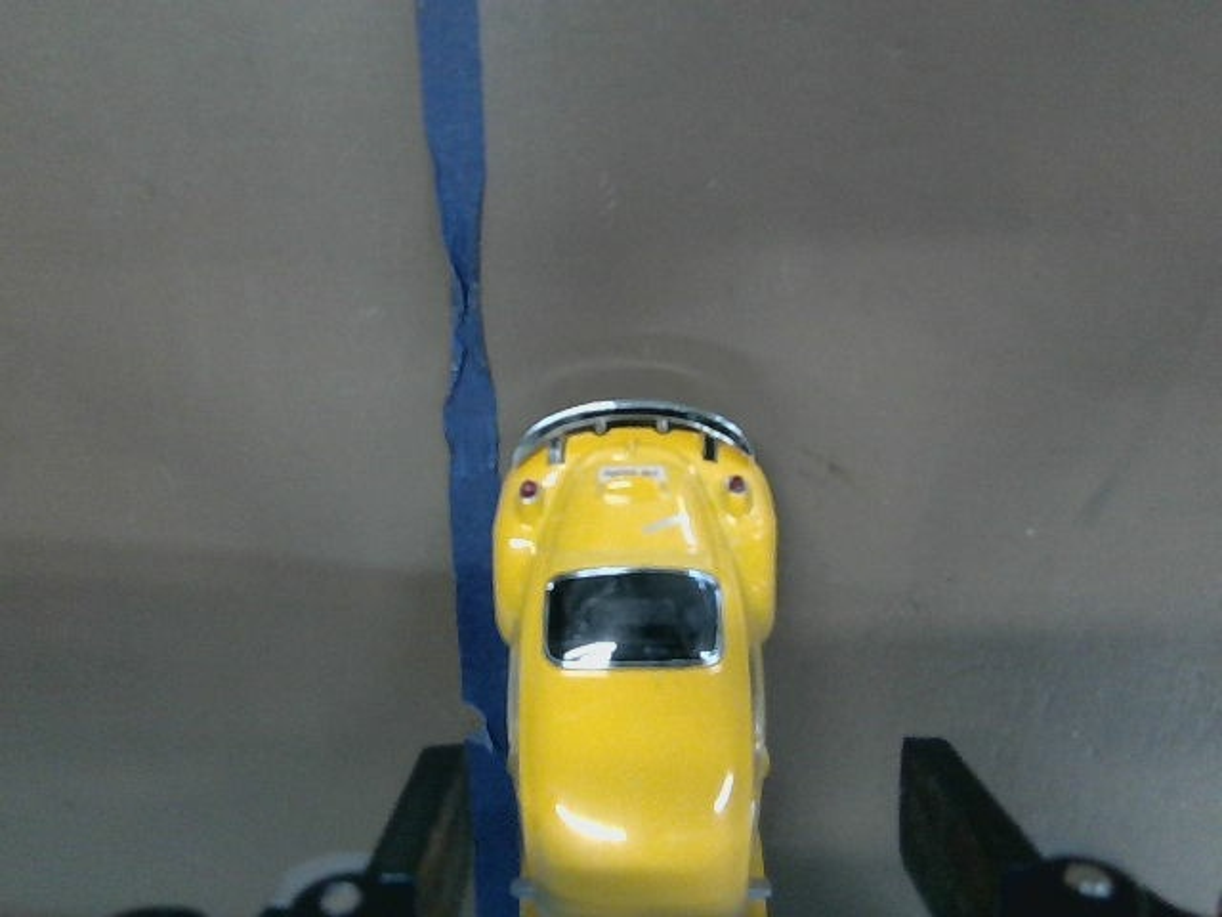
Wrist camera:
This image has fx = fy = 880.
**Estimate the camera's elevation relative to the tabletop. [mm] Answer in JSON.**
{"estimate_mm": 155}

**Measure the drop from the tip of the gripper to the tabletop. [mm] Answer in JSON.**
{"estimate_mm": 19}

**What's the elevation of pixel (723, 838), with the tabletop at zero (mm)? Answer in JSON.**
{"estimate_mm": 46}

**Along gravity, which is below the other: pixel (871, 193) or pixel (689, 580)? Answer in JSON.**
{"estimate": "pixel (871, 193)"}

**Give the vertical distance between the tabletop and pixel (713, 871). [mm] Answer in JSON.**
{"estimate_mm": 47}

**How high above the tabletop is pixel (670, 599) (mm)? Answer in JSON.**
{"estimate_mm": 32}

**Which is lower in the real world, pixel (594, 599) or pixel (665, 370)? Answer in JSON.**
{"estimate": "pixel (665, 370)"}

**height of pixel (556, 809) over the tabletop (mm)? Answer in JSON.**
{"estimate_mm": 45}

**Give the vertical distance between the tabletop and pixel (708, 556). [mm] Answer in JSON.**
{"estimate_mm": 26}

